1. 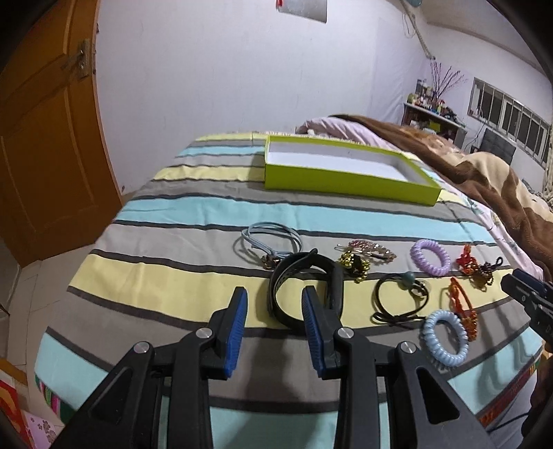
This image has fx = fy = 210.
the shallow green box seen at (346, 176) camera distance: 0.249 m.
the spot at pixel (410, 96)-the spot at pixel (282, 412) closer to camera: The spot at pixel (282, 412).
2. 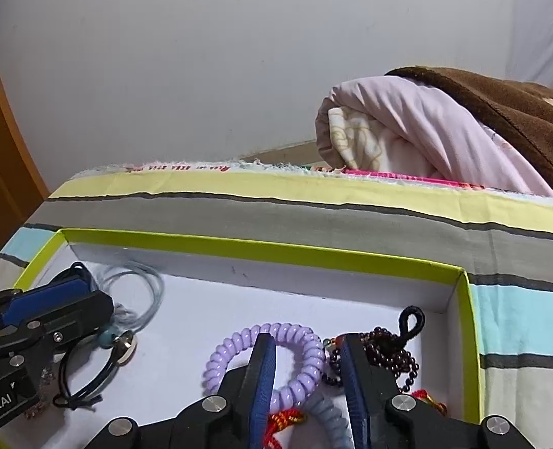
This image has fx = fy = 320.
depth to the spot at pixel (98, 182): 0.329 m.
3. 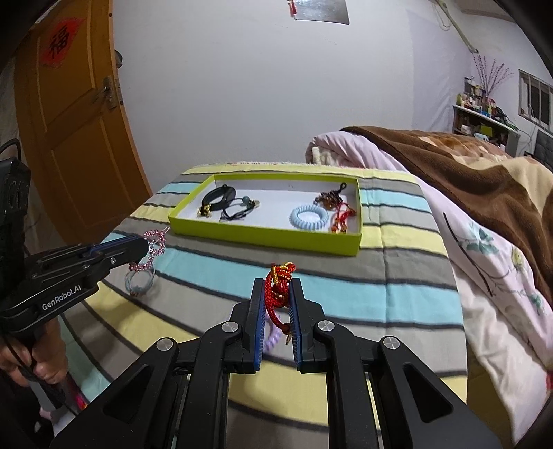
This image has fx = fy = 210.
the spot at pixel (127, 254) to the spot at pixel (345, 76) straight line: 1.540 m.
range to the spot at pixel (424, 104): 1.252 m.
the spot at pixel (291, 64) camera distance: 1.007 m.
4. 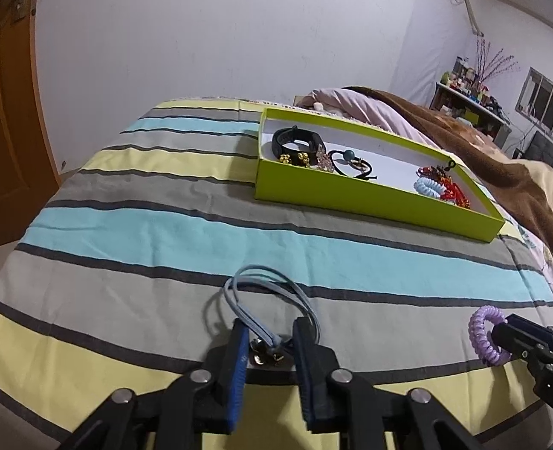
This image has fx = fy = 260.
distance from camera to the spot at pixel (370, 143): 0.323 m.
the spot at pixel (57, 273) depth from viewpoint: 0.121 m.
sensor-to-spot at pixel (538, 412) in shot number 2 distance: 0.087 m.
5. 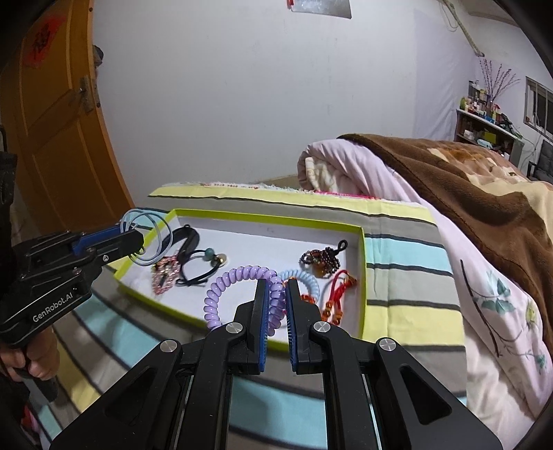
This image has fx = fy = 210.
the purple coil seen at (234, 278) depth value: 0.133 m.
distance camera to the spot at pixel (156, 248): 0.278 m.
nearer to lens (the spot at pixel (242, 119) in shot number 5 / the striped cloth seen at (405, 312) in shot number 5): The striped cloth seen at (405, 312) in shot number 5.
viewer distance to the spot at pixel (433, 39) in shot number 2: 1.037 m.
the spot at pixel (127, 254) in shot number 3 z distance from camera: 0.143 m.
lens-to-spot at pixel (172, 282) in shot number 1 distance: 0.155 m.
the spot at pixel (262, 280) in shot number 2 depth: 0.170 m.
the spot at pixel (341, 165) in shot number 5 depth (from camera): 0.524 m.
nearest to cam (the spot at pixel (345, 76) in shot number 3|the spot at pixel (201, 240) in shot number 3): The spot at pixel (201, 240) in shot number 3.
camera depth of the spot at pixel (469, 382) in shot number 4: 0.111 m.
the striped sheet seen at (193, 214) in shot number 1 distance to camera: 0.222 m.
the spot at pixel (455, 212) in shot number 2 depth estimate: 0.200 m.
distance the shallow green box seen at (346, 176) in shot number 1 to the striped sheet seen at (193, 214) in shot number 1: 0.188 m.
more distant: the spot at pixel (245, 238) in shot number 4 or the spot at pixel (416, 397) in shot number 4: The spot at pixel (245, 238) in shot number 4.
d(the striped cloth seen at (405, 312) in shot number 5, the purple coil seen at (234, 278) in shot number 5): 0.172 m.
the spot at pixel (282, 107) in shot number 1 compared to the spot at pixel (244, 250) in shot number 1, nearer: The spot at pixel (244, 250) in shot number 1.
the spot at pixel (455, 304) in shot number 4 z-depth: 0.158 m.
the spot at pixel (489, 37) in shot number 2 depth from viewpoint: 1.030 m.
